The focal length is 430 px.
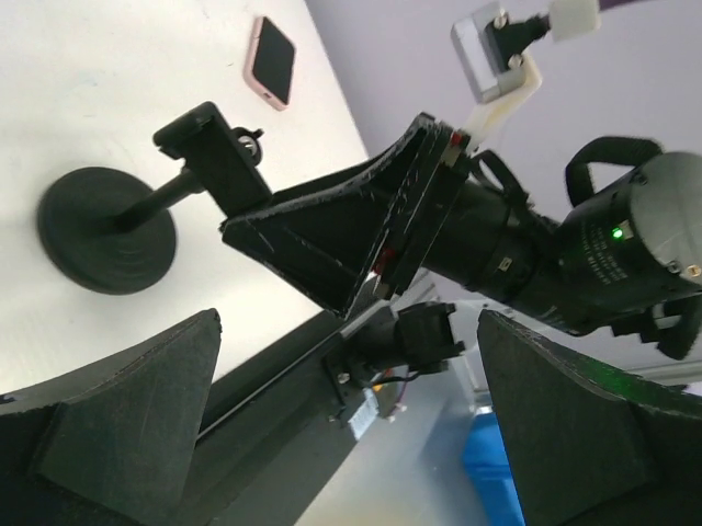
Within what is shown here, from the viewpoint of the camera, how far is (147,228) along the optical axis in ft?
1.255

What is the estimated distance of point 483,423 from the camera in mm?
821

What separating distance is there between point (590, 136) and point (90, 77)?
2.236 feet

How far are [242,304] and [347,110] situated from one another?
1.570 ft

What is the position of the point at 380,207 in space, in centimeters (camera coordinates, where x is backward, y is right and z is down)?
(-19.7, 1.2, -2.8)

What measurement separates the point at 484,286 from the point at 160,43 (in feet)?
1.495

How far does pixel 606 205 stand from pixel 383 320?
0.508 m

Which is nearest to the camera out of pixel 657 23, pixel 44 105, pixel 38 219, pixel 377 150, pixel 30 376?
pixel 30 376

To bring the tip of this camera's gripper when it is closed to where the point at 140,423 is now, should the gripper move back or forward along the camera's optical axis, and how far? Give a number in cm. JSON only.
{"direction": "back", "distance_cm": 5.6}

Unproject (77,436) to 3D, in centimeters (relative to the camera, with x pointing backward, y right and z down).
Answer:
(-7.2, -4.7, 2.8)

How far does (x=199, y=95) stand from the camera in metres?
0.499

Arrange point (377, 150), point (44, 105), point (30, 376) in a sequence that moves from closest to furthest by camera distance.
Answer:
point (30, 376) → point (44, 105) → point (377, 150)

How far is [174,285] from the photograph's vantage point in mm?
405

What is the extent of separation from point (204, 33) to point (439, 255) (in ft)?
1.591

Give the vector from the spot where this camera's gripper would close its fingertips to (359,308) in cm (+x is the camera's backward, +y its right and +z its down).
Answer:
(-49.5, 1.1, 4.1)

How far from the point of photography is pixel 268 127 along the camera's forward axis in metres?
0.588

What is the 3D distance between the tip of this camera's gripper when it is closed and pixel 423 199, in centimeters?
7.3

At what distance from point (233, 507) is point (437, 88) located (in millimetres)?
706

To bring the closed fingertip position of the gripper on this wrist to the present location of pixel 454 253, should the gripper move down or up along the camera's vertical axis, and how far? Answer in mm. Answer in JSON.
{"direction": "up", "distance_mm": 25}

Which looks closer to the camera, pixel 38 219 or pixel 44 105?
pixel 38 219

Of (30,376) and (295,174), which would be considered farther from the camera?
(295,174)

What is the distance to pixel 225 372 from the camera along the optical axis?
426 mm

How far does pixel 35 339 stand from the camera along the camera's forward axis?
303mm

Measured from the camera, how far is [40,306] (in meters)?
0.310

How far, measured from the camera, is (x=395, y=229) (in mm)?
197

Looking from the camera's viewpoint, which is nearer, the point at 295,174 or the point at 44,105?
the point at 44,105

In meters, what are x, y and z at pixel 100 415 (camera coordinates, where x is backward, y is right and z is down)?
(-0.079, -0.047, 0.027)
